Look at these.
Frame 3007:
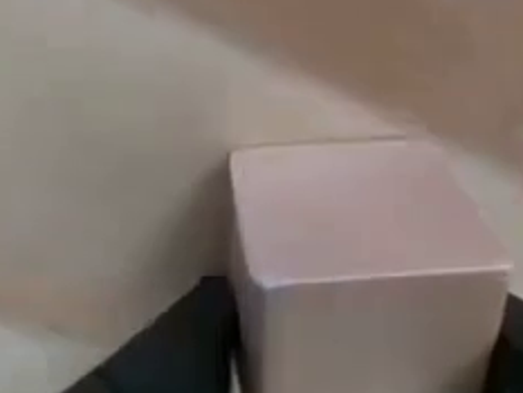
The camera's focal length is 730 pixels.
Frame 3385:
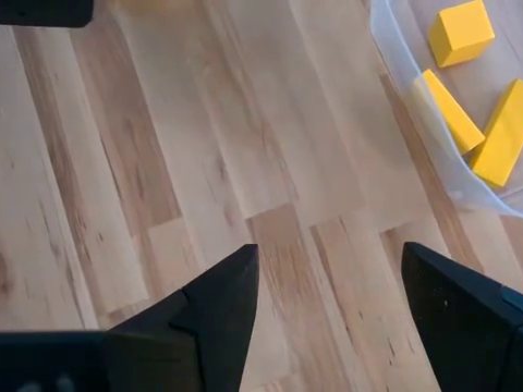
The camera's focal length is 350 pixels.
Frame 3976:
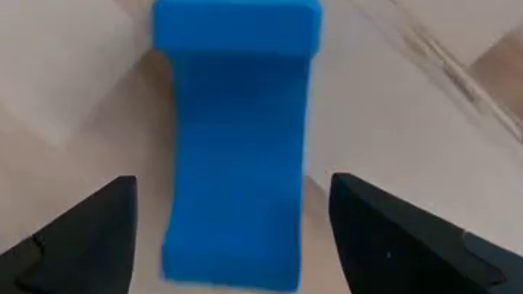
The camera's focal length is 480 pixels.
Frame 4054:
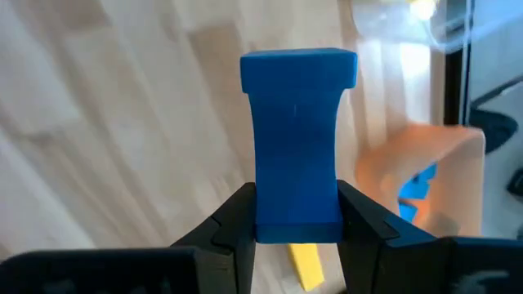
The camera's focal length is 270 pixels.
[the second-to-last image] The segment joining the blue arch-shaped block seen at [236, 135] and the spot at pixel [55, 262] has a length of 5 centimeters.
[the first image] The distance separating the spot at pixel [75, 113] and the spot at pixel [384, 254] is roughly 4 centimeters.
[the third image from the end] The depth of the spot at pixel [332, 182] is 27 centimeters.
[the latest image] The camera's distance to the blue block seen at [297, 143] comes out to 9 centimeters.
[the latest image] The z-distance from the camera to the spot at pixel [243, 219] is 8 centimeters.
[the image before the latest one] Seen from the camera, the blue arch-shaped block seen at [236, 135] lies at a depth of 11 centimeters.
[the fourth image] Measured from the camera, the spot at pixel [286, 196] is 9 centimeters away.
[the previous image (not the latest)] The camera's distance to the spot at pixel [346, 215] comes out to 10 centimeters.
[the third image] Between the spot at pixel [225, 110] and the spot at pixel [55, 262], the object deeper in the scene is the spot at pixel [225, 110].
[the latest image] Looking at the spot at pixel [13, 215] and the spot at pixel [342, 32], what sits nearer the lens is the spot at pixel [13, 215].
